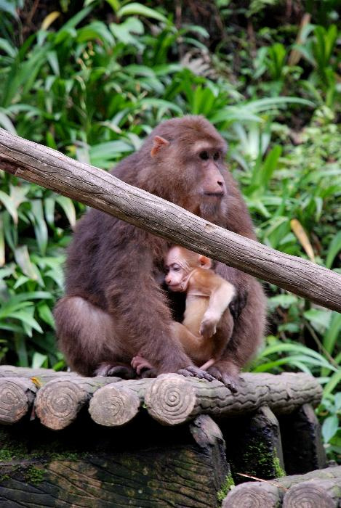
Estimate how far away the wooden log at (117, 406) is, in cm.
640.6
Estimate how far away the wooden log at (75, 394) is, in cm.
655.1
